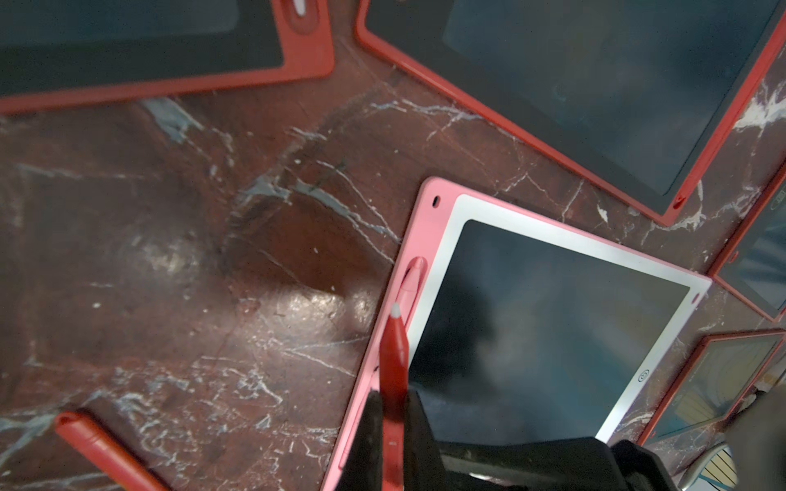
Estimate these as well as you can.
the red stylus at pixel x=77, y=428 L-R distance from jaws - Left 11.3 centimeters
